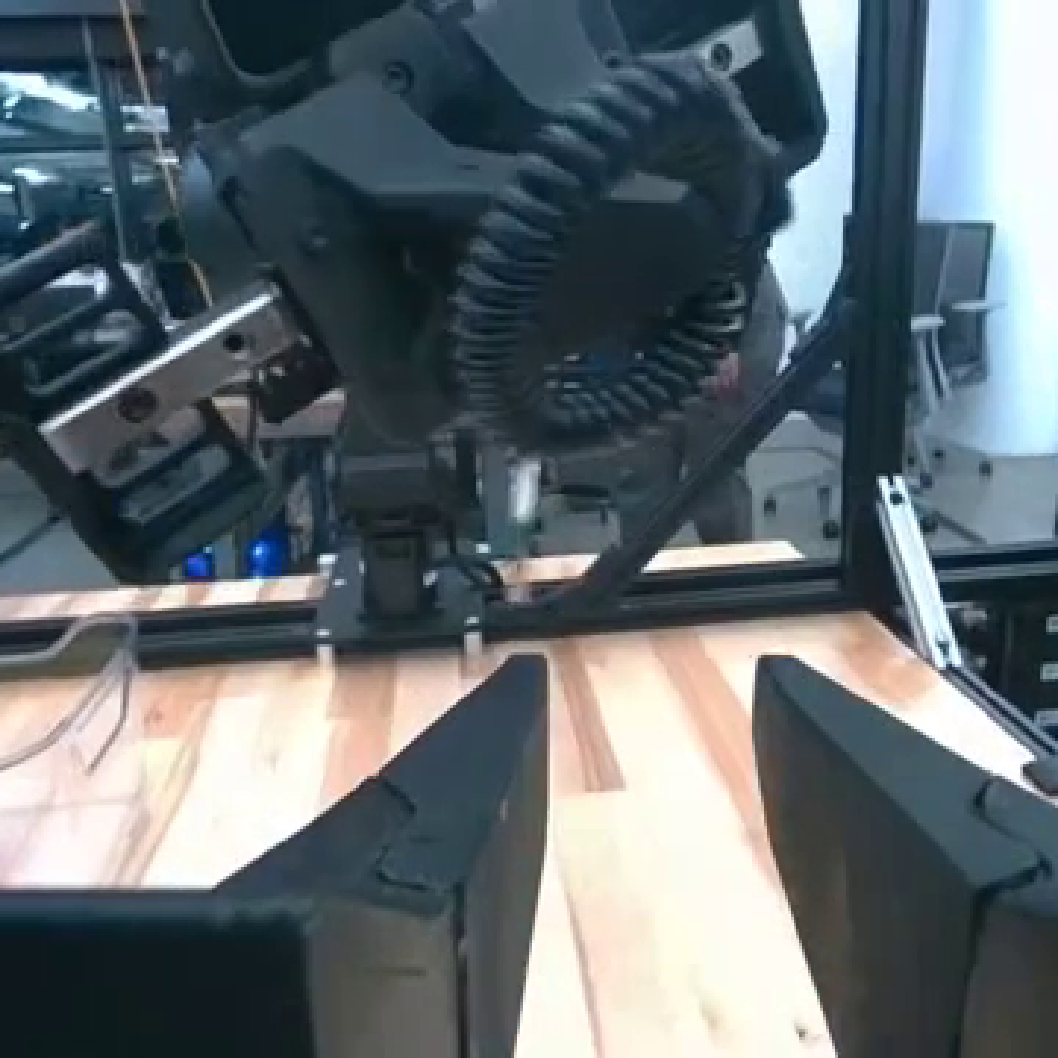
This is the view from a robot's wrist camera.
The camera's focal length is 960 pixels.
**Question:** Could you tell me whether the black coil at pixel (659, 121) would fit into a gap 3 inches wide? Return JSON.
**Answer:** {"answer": true}

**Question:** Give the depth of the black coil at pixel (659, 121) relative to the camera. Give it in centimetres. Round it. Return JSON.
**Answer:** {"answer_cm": 11}

